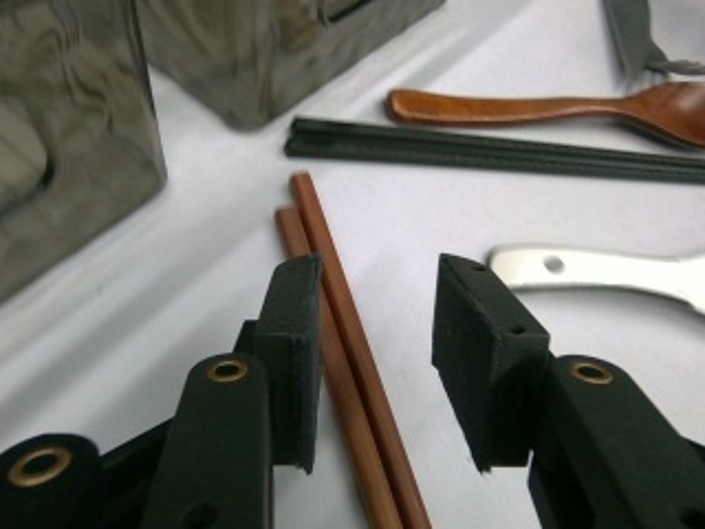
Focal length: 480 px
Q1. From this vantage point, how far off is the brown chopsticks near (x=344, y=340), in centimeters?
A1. 14.4 centimeters from the camera.

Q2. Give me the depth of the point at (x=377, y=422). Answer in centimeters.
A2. Roughly 13.3 centimeters from the viewpoint.

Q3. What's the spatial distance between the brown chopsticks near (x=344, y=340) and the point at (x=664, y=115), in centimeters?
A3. It's about 18.1 centimeters.

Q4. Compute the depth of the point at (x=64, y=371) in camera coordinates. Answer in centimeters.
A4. Approximately 12.6 centimeters.

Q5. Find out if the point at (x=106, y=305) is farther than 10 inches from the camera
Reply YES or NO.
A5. NO

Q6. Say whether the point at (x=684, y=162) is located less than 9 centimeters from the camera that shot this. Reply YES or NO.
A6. NO

